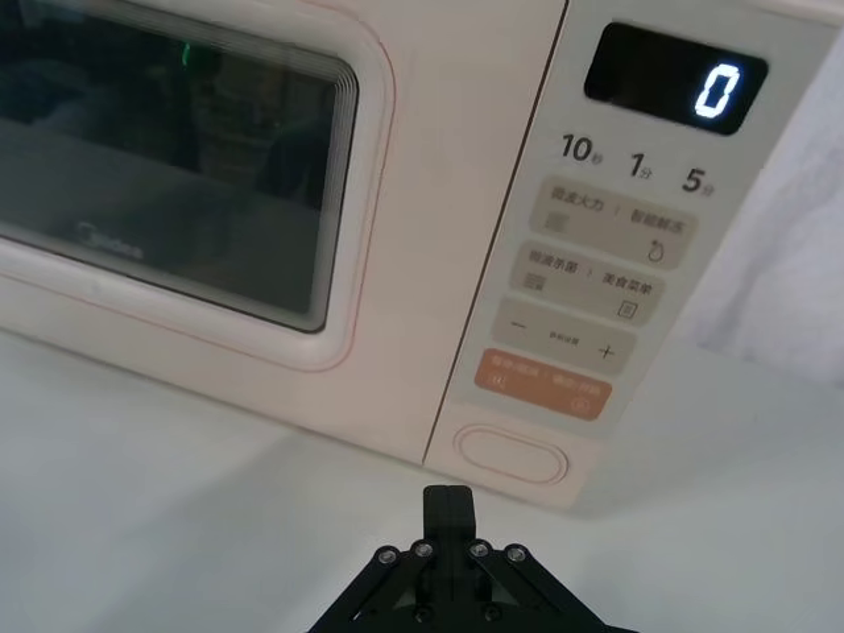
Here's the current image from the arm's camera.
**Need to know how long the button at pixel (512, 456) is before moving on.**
5.7cm

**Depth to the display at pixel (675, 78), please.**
16.5cm

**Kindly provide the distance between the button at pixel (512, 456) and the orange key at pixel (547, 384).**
4.8cm

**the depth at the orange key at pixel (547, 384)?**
23.2cm

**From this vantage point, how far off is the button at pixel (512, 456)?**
25.8cm

